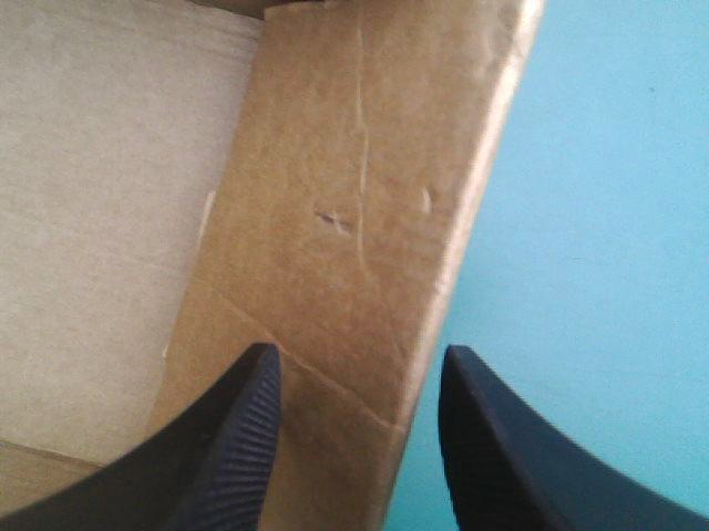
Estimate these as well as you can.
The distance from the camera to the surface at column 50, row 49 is 0.199 m.
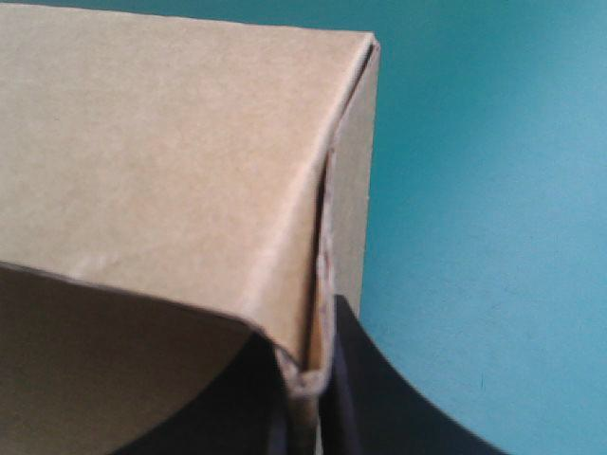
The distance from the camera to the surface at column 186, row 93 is 0.121 m.
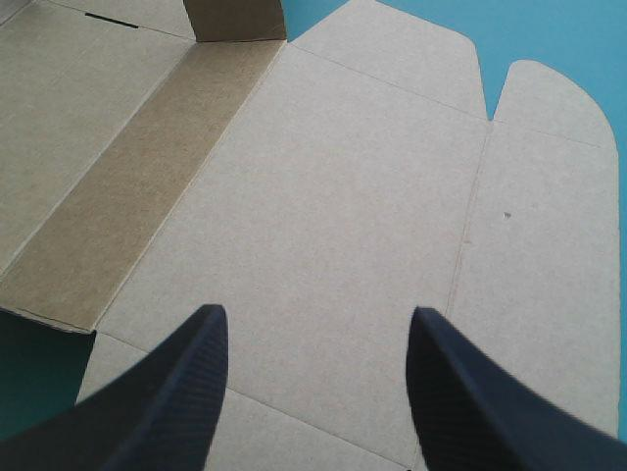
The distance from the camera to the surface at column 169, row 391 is 0.080 m.
